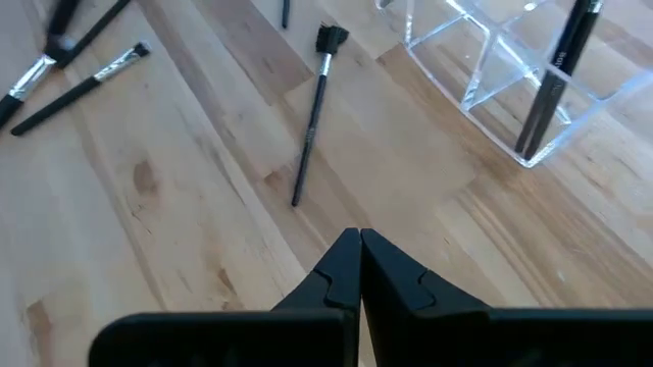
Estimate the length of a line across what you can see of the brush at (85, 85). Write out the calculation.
Physical size ≈ 13.6 cm
Opposite edges: (13, 133), (147, 46)
Apparent size = √((147 − 13)² + (133 − 46)²) = 160 px
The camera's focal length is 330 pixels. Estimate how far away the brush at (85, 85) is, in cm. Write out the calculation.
Depth = focal length × physical size / apparent size = 330 × 13.6 / 160 = 28.1 cm
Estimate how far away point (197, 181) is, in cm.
24.3
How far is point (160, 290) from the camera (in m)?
0.219
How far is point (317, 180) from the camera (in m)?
0.231
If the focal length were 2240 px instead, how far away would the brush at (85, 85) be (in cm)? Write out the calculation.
Depth = focal length × physical size / apparent size = 2240 × 13.6 / 160 = 190.4 cm
